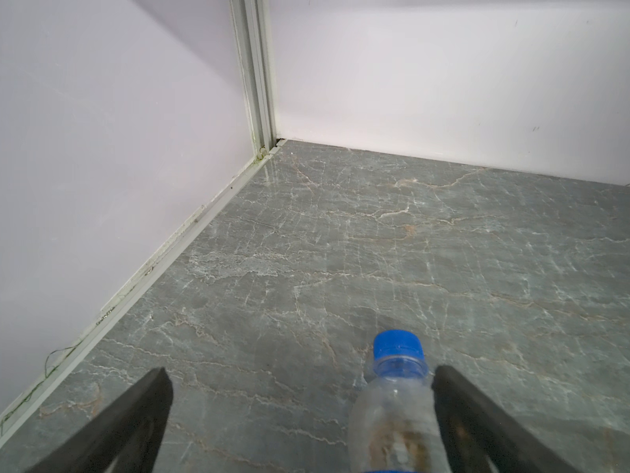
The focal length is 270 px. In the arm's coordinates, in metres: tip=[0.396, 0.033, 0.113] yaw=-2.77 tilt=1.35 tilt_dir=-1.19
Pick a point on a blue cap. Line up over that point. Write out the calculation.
Blue cap: at (395, 342)
Spot straight below the gripper: (303, 463)
Offset right in the image ≈ 0.060 m
Offset up in the image ≈ 0.045 m
Image right, in the arm's axes = (cos(yaw), sin(yaw)) = (cos(-2.77), sin(-2.77)) = (-0.932, -0.363)
Image up, in the arm's axes = (-sin(yaw), cos(yaw)) = (0.363, -0.932)
Move = offset right × image right + offset up × image up = 0.060 × (-0.932, -0.363) + 0.045 × (0.363, -0.932) = (-0.040, -0.064) m
Target = tip + move = (0.396, 0.033) + (-0.040, -0.064) = (0.356, -0.031) m
Distance to move = √((-0.040)² + (-0.064)²) = 0.075 m
Lined up before moving (within 0.02 m)? 0.075 ≥ 0.02, so no
